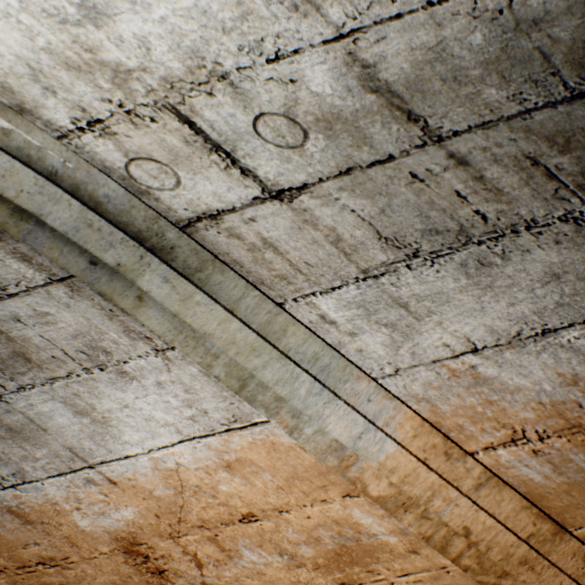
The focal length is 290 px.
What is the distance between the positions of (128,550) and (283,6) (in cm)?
149

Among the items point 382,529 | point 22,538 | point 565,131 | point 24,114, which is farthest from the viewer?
point 22,538

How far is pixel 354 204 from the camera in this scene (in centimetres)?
75

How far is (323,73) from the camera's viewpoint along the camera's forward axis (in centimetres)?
67

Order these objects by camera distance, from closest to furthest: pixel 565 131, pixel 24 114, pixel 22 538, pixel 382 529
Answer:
1. pixel 24 114
2. pixel 565 131
3. pixel 382 529
4. pixel 22 538

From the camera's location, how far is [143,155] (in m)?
0.72

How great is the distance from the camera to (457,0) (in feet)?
2.03

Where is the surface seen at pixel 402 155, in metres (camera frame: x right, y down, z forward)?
(0.27, -0.34, 0.73)

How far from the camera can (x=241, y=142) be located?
718 mm

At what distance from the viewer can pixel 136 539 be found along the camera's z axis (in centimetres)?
88

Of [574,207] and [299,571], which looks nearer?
[574,207]

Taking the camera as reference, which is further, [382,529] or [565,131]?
[382,529]

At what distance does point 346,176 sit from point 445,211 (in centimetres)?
27

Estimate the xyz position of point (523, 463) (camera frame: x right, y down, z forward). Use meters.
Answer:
(0.63, 0.46, 0.79)

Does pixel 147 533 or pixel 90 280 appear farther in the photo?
pixel 147 533

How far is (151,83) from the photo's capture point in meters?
0.65

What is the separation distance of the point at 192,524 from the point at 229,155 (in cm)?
105

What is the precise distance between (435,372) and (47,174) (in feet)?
3.60

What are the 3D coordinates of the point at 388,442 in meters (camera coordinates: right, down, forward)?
(0.24, 0.38, 0.75)

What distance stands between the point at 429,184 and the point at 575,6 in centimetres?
46

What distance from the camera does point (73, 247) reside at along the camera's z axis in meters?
0.74

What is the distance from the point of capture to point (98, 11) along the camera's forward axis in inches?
22.4

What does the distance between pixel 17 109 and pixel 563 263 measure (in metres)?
1.35
